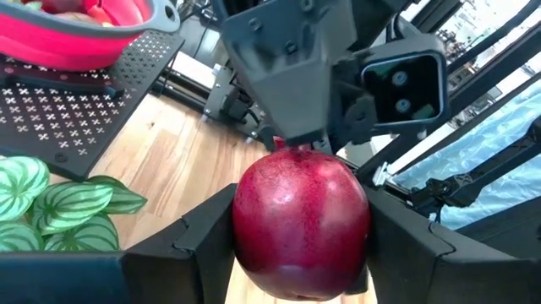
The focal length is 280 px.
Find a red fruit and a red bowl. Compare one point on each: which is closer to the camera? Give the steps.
Red fruit: pixel (301, 215), depth ≈ 7.4 cm
Red bowl: pixel (62, 45), depth ≈ 24.7 cm
Depths: 7.4 < 24.7
Answer: red fruit
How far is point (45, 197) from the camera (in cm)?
22.0
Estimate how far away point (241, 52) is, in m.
0.123
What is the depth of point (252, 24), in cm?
12.4
